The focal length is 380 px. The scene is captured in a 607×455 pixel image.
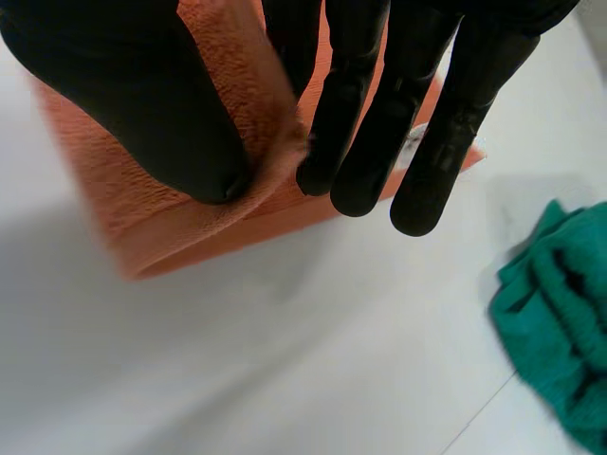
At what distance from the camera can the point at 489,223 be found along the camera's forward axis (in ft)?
1.05

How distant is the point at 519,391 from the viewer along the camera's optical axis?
0.953ft

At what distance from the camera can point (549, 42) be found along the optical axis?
46.2 centimetres

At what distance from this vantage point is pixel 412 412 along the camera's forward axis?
0.795 ft

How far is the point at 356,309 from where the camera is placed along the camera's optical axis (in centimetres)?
23.8

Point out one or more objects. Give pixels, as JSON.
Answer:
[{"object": "orange towel", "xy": [238, 124]}]

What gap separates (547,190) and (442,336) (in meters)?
0.22

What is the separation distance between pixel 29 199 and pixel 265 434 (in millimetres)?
166

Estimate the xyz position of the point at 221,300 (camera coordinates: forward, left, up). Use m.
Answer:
(0.201, 0.042, -0.041)

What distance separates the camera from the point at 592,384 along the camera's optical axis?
27.9 cm

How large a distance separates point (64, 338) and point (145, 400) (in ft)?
0.15

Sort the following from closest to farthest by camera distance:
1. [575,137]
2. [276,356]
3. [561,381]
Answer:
[276,356], [561,381], [575,137]

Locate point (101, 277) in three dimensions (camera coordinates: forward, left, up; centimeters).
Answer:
(17.8, 9.6, -2.5)

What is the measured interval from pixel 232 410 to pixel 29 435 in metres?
0.09

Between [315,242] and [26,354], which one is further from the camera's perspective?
[315,242]

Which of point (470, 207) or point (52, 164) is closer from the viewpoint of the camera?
point (52, 164)

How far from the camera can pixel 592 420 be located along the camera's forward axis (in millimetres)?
276

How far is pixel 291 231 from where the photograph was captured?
230mm
